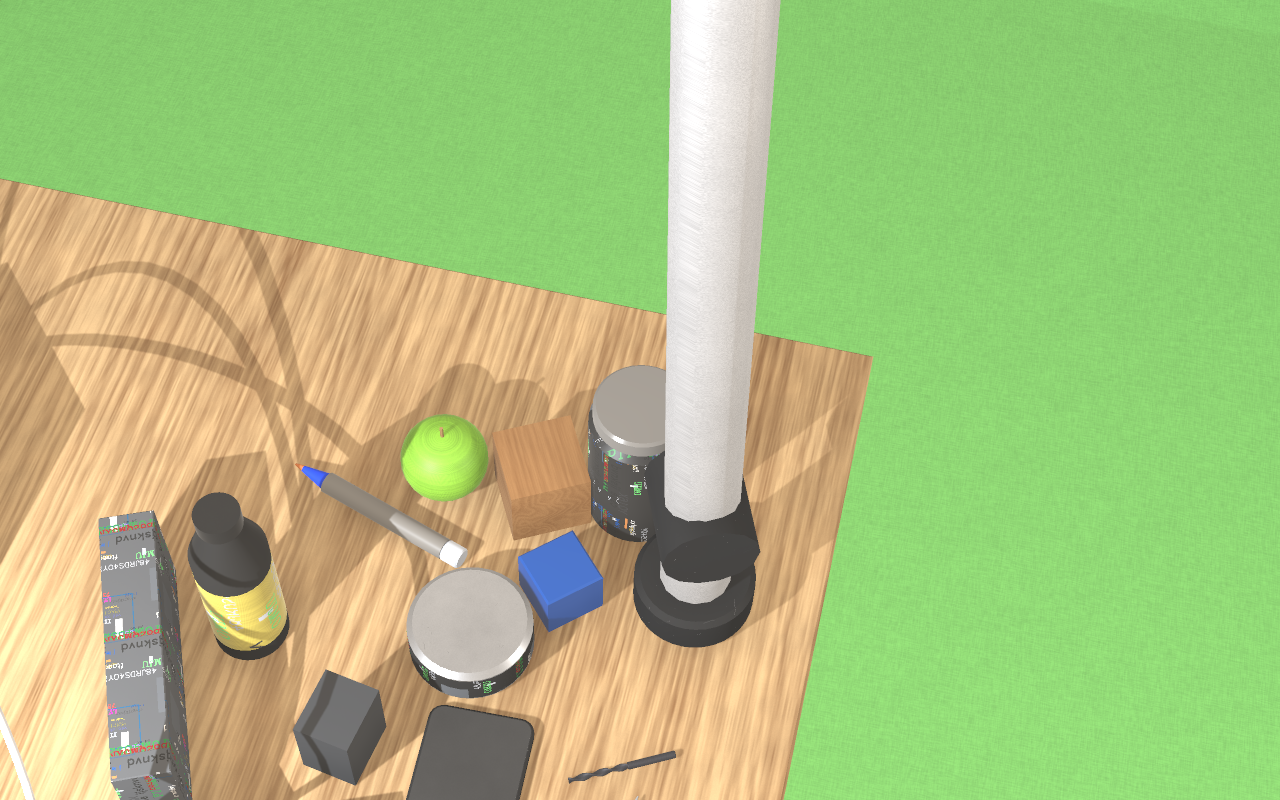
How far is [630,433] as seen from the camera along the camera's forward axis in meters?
1.25

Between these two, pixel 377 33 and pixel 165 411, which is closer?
pixel 165 411

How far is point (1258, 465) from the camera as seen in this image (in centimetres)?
226.2

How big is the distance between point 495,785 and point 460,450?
0.769 ft

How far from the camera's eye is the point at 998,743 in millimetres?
2058

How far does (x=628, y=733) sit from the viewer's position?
1276 millimetres

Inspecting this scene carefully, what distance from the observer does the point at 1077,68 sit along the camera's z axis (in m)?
2.61

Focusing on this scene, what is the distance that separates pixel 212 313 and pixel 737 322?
573 millimetres

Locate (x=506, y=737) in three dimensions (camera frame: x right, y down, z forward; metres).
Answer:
(-0.088, 0.223, 1.263)

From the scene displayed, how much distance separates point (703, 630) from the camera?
1.29 metres

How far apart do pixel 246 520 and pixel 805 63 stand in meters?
1.56

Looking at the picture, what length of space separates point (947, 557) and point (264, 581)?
3.682 feet

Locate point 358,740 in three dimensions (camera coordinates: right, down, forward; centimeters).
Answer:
(-17.9, 21.7, 122.1)

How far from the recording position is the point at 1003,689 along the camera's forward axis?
2093 mm

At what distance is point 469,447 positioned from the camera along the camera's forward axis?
4.381ft

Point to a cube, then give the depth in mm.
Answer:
[560,580], 1290 mm

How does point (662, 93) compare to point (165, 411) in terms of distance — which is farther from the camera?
point (662, 93)

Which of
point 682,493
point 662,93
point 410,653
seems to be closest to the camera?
point 682,493
